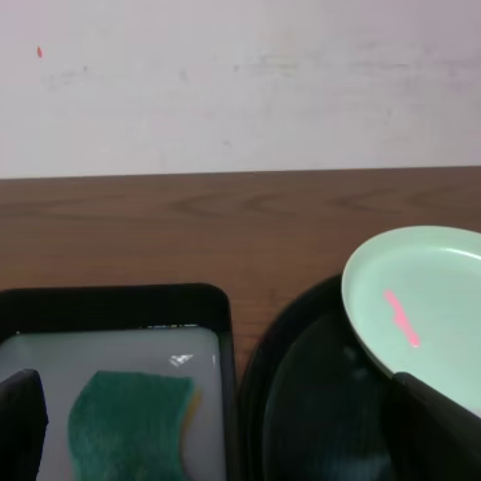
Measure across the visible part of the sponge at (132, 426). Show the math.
Physical span ≈ 6.3 cm
Endpoints: (68, 426), (182, 426)
Span in pixels = 182 - 68 = 114 px
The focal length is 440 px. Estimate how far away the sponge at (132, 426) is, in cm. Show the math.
Distance from the camera = focal length * physical span / span in pixels = 440 * 6.3 / 114 = 24.3 cm
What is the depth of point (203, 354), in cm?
31.3
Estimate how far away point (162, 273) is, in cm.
40.6
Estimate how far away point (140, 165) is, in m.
0.590
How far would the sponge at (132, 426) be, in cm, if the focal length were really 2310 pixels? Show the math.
Distance from the camera = focal length * physical span / span in pixels = 2310 * 6.3 / 114 = 127.7 cm
